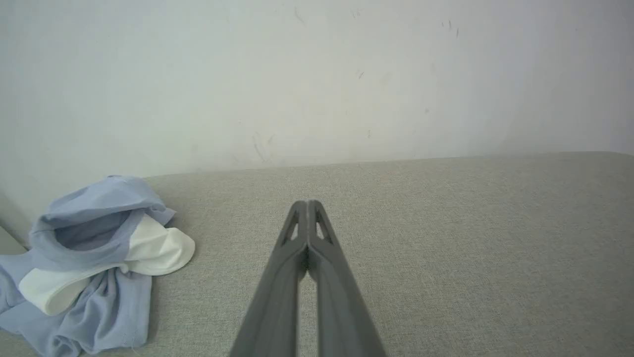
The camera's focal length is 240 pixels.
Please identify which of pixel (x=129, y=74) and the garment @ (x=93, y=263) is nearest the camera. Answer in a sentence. The nearer one is the garment @ (x=93, y=263).
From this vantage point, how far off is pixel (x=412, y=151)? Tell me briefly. Maybe 596 mm.
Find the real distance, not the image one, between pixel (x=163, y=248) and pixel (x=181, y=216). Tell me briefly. Close to 96 mm.
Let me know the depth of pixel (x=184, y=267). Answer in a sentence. It's 255 mm away.
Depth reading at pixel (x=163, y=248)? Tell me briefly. About 240 mm.
